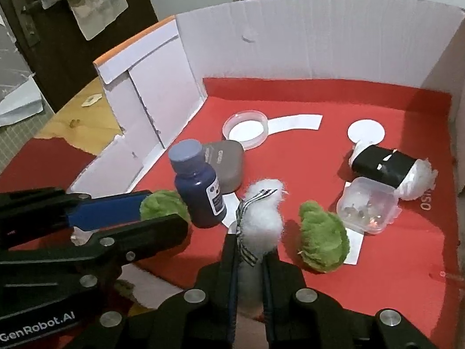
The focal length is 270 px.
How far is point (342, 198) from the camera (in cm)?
16.9
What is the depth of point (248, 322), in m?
0.13
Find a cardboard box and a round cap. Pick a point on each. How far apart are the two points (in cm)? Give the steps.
Cardboard box: pixel (436, 71), depth ≈ 17.3 cm
Round cap: pixel (187, 155), depth ≈ 15.3 cm
Gap across the image ≈ 20.4 cm
Depth gap = 17.3 - 15.3 = 2.0 cm
Total distance = √(gap across the image² + depth gap²) = √(20.4² + 2.0²) = 20.5 cm
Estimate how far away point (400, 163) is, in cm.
15.8
